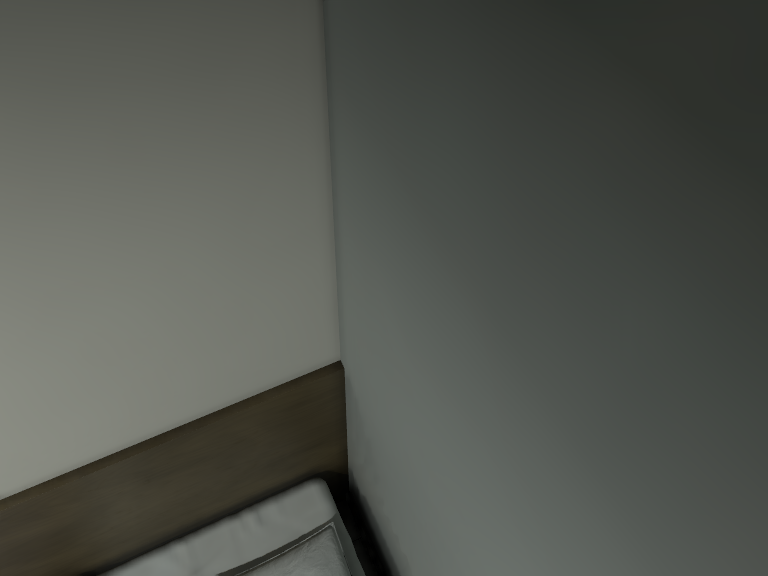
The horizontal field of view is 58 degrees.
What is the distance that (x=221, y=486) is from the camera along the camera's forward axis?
1616 millimetres

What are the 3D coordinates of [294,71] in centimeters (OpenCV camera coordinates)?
(-8.9, -21.6, 68.4)

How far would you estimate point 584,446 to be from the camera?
45.5 centimetres

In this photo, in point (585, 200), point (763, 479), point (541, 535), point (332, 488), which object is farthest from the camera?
point (332, 488)

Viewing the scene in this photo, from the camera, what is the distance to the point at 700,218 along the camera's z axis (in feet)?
0.906

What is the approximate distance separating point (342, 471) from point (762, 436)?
5.890 feet

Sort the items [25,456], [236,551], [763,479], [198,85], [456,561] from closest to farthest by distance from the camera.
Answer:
[763,479] → [198,85] → [456,561] → [25,456] → [236,551]

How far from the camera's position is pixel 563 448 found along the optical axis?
1.603ft

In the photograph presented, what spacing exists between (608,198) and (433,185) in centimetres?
22.3

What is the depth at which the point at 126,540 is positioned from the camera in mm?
1639

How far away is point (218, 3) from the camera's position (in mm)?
584

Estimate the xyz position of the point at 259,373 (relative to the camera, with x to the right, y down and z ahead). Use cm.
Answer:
(-22.4, 15.4, 123.7)

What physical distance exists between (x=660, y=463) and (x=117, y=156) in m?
0.557

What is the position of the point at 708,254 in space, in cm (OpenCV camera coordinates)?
(13.2, -1.4, 27.9)

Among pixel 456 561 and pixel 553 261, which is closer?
pixel 553 261

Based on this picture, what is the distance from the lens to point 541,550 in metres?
0.618

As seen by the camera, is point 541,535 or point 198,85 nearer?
point 541,535

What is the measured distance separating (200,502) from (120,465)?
440mm

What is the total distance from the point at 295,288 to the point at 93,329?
0.949ft

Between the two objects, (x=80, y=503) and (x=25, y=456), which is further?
(x=80, y=503)

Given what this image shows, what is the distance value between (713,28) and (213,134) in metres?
0.556

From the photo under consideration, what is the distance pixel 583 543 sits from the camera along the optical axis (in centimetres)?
51.9

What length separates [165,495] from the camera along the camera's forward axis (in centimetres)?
149.6
